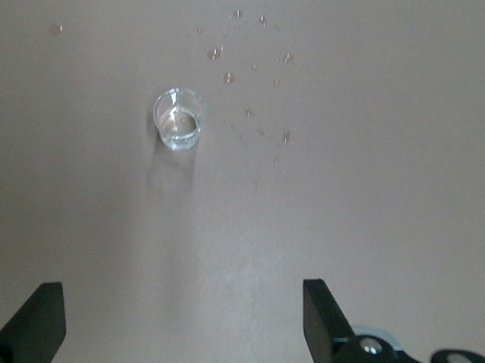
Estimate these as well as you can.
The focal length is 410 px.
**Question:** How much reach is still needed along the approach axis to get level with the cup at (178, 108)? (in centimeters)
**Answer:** Still 29.4 cm.

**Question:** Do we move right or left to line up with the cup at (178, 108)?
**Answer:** I'd say left.

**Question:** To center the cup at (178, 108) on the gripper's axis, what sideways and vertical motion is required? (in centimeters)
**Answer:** You'd move 2.3 cm left and 6.0 cm up.

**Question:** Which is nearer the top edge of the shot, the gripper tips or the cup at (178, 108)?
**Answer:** The cup at (178, 108) is nearer the top of the shot than the gripper tips.

